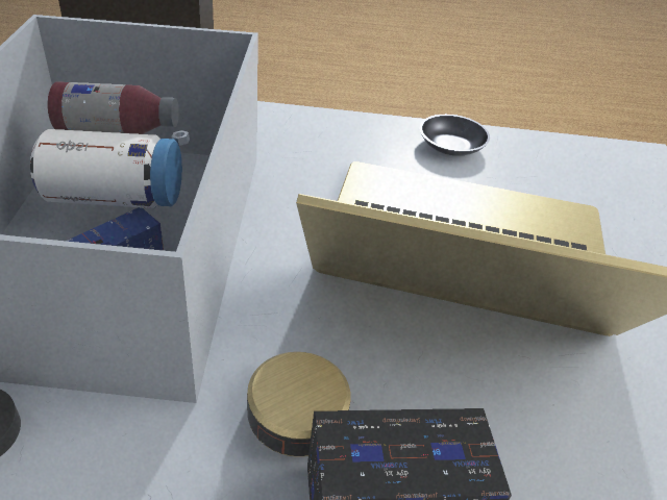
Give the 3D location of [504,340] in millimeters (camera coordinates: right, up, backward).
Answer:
(165, -87, -615)

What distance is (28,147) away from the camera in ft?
2.30

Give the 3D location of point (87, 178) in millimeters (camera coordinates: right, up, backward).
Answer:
(-242, 70, -596)

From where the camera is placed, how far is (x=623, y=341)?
0.63 m

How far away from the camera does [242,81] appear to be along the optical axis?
61.5 centimetres

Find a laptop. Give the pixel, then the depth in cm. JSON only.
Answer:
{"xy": [489, 256], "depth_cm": 49.3}

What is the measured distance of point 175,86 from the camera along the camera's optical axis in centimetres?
74.1

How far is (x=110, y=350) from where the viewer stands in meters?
0.48

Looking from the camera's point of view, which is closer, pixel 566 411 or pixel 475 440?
pixel 475 440

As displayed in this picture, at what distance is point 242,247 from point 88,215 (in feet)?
0.60

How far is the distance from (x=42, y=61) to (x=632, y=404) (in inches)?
28.42

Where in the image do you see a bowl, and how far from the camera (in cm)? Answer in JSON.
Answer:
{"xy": [453, 134], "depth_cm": 89.1}

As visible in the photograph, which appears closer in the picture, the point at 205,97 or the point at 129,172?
the point at 129,172

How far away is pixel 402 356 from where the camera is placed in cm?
58.7

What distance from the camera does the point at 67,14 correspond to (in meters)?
2.17

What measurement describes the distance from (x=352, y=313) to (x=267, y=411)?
0.545 feet

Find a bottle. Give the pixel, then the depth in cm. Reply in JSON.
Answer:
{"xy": [108, 108], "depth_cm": 61.1}

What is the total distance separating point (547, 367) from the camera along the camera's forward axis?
1.952ft

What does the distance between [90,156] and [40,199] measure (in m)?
0.16

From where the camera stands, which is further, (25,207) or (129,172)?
(25,207)
